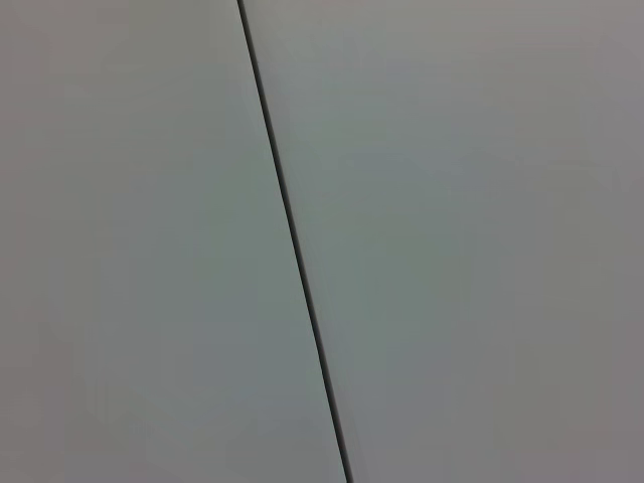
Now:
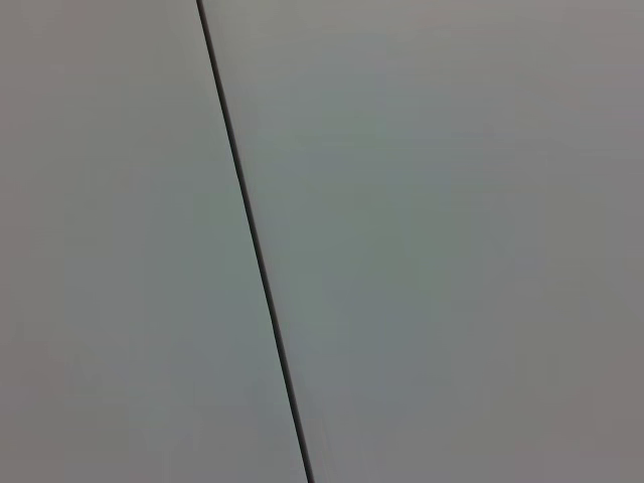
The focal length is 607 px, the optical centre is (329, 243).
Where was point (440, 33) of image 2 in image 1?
[491, 56]
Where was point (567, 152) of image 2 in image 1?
[625, 178]
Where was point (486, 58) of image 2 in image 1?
[540, 81]
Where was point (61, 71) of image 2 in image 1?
[111, 97]
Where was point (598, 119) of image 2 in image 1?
out of view
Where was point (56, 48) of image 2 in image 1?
[106, 74]
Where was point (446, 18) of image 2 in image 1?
[497, 40]
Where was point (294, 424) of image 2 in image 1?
[340, 458]
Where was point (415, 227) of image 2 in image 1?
[465, 255]
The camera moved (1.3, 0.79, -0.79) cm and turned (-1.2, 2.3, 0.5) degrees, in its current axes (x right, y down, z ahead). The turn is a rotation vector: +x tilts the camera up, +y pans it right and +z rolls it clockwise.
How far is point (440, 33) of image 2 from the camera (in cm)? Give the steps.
Match in image 1: (491, 56)
Lens distortion: small
With the camera's turn undone = (491, 56) rotated by (1.2, -2.3, -0.5) degrees = (464, 43)
Shift in x = 464 - 440 = 24 px
Pixels from centre = 464 - 329 = 135 px
Depth = (focal length * move right - pixels from centre * move ahead) / shift = (607 * 1.3 - 135 * (-0.79)) / 24 = (789.1 - (-106.65)) / 24 = 895.75 / 24 = 37.3 cm
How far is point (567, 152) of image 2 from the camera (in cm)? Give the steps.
Match in image 1: (625, 178)
Lens distortion: small
With the camera's turn undone = (625, 178) rotated by (1.2, -2.3, -0.5) degrees = (595, 164)
Shift in x = 595 - 567 = 28 px
Pixels from centre = 595 - 329 = 266 px
Depth = (focal length * move right - pixels from centre * move ahead) / shift = (607 * 1.3 - 266 * (-0.79)) / 28 = (789.1 - (-210.14)) / 28 = 999.24 / 28 = 35.7 cm
